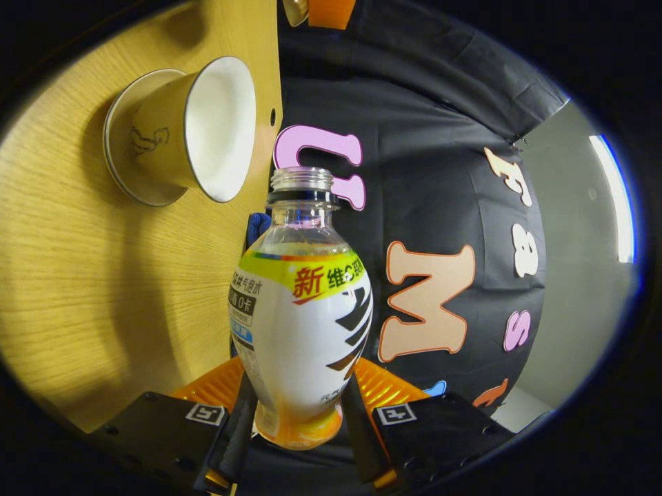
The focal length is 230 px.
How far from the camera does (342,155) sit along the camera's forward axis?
0.61 m

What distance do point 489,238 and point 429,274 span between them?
0.34 meters

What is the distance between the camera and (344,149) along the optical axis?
0.62 meters

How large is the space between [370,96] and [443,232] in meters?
0.59

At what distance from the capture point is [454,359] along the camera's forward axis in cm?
52.8

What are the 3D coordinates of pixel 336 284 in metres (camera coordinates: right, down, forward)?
(0.002, 0.014, 0.073)

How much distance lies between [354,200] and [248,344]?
0.57 meters

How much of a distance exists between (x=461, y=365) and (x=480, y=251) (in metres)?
0.43

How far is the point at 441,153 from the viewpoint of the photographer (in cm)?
67.5

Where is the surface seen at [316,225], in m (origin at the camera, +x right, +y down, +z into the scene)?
(-0.005, -0.010, 0.087)

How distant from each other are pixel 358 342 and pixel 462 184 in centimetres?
81.6

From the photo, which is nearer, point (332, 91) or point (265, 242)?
point (265, 242)

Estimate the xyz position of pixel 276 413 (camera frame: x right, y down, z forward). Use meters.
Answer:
(-0.024, 0.096, 0.080)

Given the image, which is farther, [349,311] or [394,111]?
[394,111]

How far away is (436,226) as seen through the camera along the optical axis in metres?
0.62

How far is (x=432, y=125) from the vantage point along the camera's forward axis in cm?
62.4

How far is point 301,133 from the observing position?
0.60 m

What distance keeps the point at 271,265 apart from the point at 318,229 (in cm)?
2.6

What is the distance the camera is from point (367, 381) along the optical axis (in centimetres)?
9.3

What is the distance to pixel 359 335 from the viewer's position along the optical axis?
79 millimetres

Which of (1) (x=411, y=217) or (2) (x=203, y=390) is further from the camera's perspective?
(1) (x=411, y=217)
